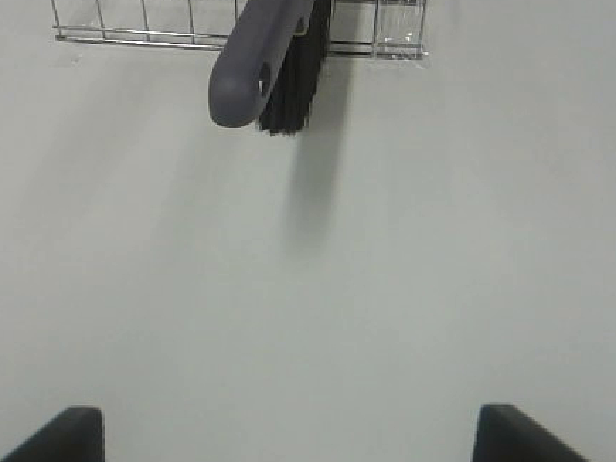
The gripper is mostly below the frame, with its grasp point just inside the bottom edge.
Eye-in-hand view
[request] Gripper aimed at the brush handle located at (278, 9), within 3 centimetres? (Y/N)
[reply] N.
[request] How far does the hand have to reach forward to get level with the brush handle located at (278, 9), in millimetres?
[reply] 312 millimetres.
